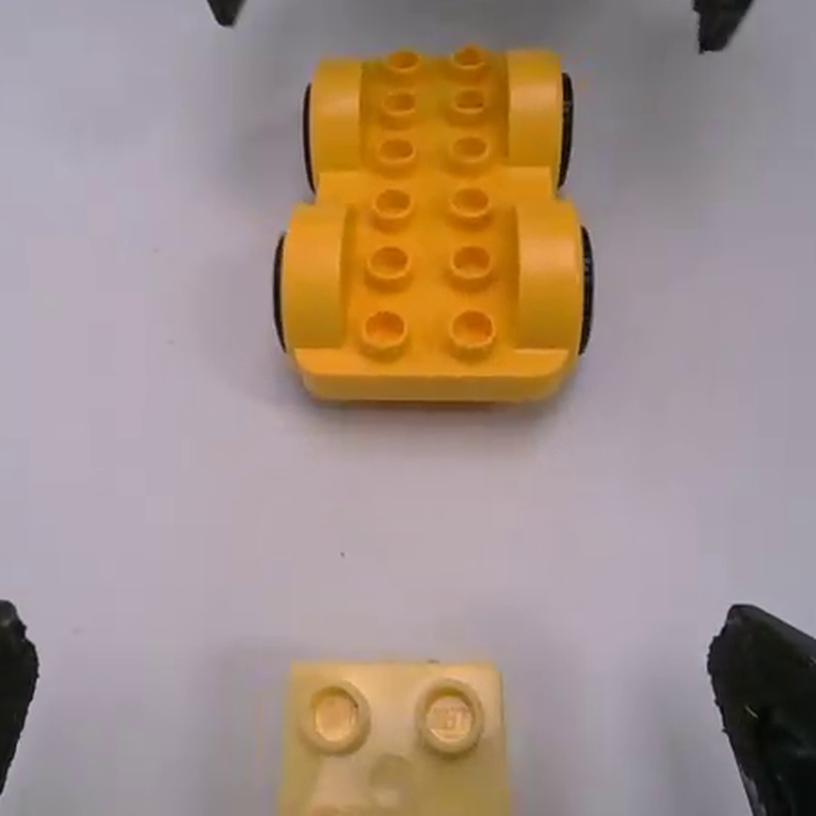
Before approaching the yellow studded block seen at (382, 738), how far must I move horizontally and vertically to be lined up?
Right by 0.2 centimeters, then down by 1.6 centimeters.
